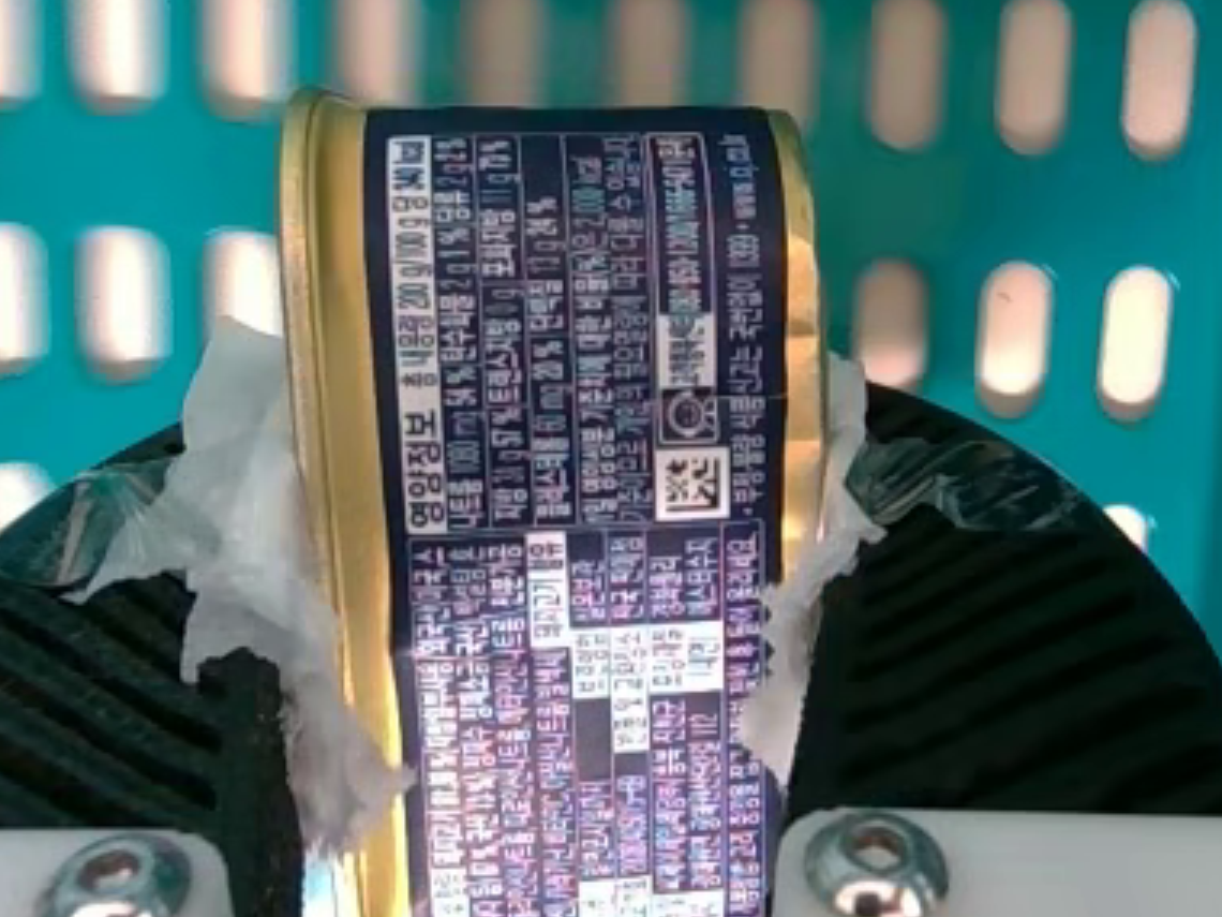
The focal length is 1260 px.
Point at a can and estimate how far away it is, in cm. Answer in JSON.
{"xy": [586, 535], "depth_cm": 11.1}
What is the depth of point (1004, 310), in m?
0.18
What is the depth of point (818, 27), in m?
0.17
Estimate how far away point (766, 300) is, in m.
0.11
